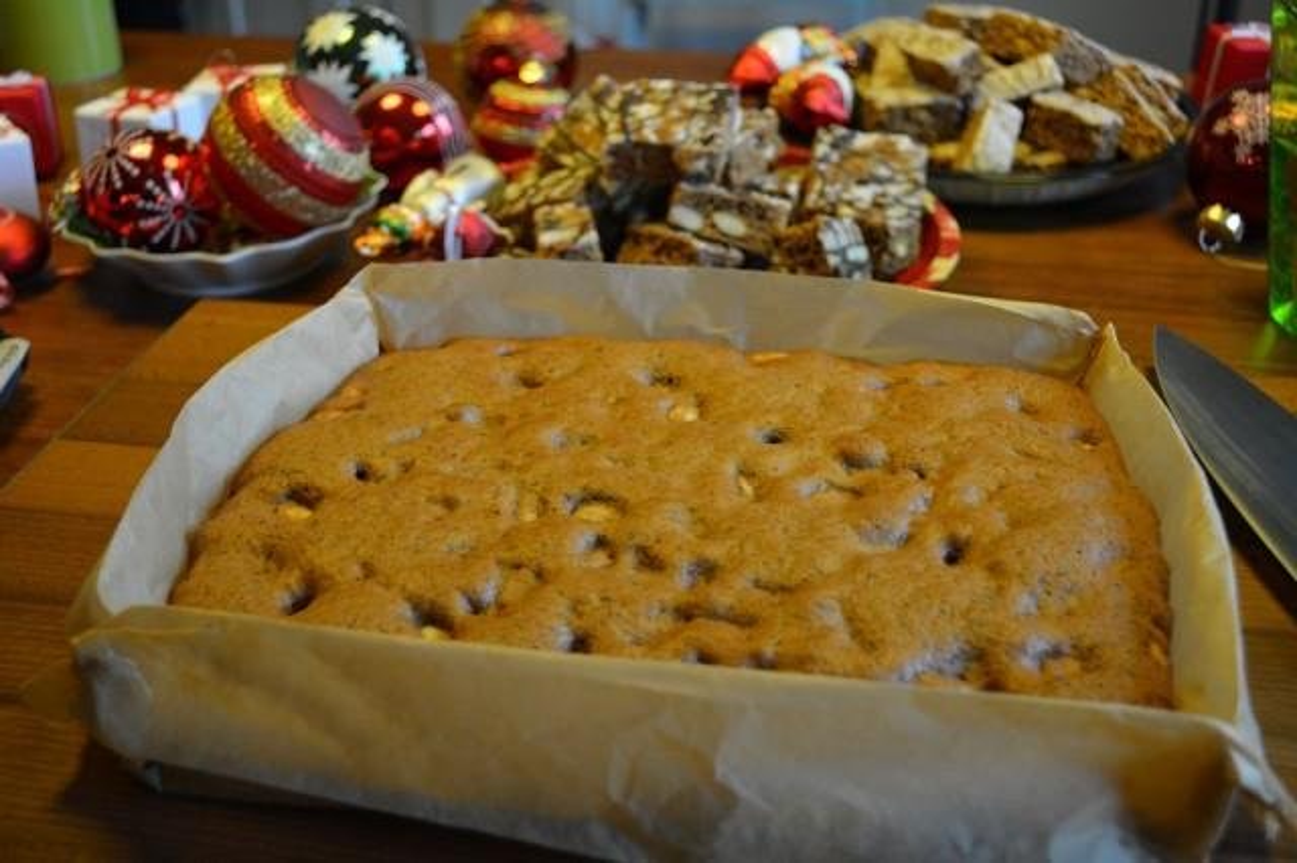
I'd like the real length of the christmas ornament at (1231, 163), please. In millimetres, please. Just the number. 88
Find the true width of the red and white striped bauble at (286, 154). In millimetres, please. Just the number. 83
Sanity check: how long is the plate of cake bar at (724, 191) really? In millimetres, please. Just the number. 220
